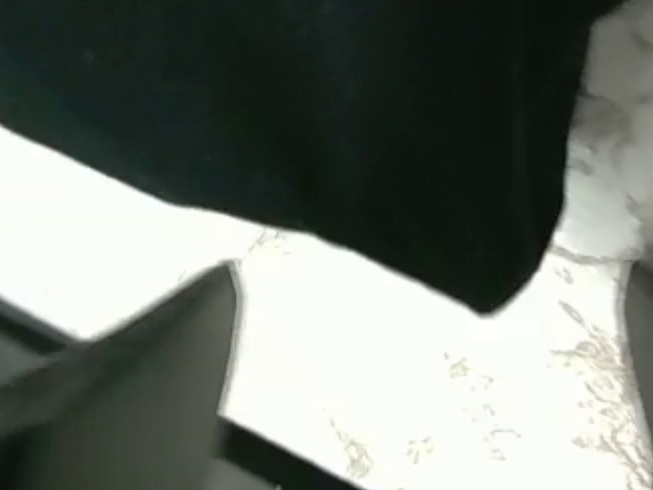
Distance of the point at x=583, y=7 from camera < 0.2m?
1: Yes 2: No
1
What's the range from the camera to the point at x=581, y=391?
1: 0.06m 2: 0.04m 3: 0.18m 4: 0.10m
3
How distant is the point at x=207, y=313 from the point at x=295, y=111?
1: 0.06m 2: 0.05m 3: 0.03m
2
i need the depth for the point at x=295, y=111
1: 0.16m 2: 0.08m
1
